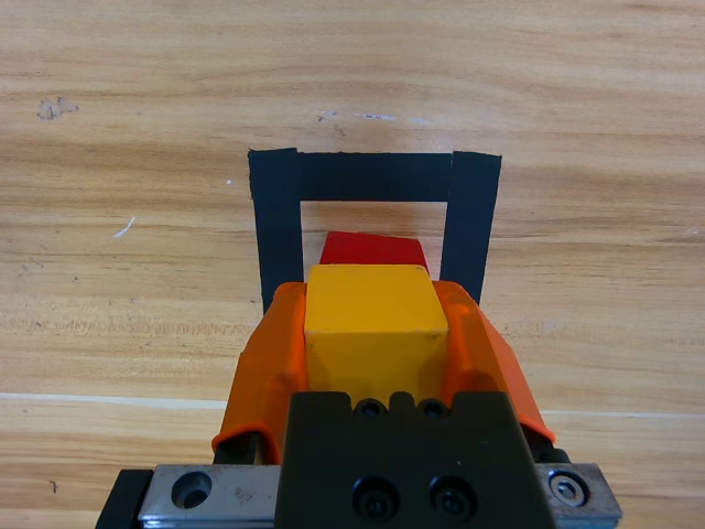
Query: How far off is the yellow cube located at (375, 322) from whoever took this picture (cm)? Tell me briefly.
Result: It's 11.9 centimeters away.
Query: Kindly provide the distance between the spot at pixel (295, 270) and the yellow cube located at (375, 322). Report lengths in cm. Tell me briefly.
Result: That's roughly 8.5 centimeters.
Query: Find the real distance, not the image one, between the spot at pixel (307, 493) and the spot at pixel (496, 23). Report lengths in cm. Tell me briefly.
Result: Straight line: 16.3 centimeters.
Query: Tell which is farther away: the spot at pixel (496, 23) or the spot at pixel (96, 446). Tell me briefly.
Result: The more distant is the spot at pixel (96, 446).
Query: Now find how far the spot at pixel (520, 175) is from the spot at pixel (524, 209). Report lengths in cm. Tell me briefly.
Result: It comes to 1.5 centimeters.
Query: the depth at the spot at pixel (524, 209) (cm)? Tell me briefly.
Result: Depth: 18.2 centimeters.
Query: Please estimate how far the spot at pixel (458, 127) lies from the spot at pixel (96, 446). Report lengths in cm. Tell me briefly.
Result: Somewhere around 25.8 centimeters.
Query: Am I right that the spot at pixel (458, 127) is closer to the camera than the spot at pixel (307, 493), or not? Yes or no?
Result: No.
